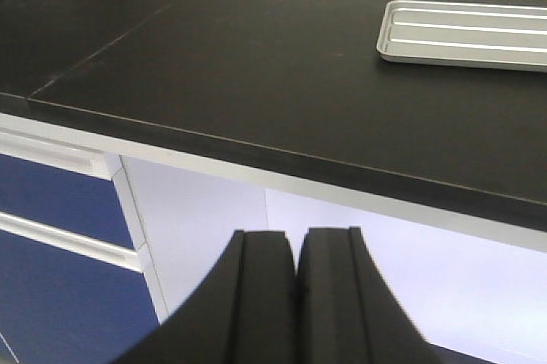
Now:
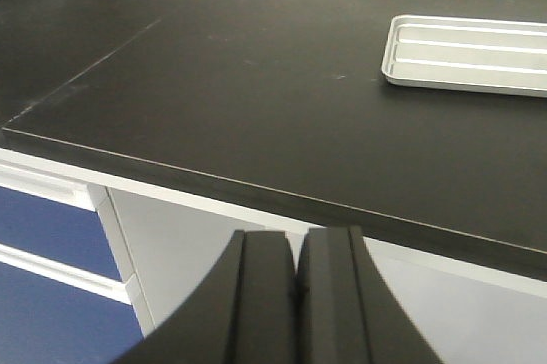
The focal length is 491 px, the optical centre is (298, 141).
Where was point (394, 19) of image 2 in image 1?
[389, 4]
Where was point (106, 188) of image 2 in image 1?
[121, 158]
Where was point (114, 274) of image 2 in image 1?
[127, 243]
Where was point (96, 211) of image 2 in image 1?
[112, 180]
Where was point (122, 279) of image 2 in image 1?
[135, 247]
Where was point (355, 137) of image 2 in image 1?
[353, 106]
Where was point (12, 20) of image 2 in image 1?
[29, 5]
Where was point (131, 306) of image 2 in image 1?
[142, 274]
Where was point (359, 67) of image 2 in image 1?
[357, 46]
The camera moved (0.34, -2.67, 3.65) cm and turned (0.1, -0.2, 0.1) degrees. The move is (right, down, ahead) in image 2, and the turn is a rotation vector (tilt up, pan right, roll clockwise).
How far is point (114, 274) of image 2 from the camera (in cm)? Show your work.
In image 1: (127, 243)
Lens distortion: small
Without the rotation = (127, 243) rotated by (-0.1, 0.2, -0.1) degrees = (129, 244)
Shift in y = 244 − 274 = -30 px
Pixels from centre = 244 − 141 = 103 px
Depth = (focal length × move down − pixels from centre × move ahead) ÷ shift = (491 × (-2.67) − 103 × 3.65) ÷ (-30) = (-1310.97 − 375.95) ÷ (-30) = -1686.92 ÷ (-30) = 56.2 cm
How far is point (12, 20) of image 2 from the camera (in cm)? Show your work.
In image 1: (29, 5)
Lens distortion: small
Without the rotation = (29, 5) rotated by (-0.1, 0.2, -0.1) degrees = (31, 7)
Shift in x = 31 − 12 = 19 px
Pixels from centre = 31 − 298 = -267 px
Depth = (focal length × move right − pixels from centre × move ahead) ÷ shift = (491 × 0.34 − (-267) × 3.65) ÷ 19 = (166.94 − (-974.55)) ÷ 19 = 1141.49 ÷ 19 = 60.1 cm
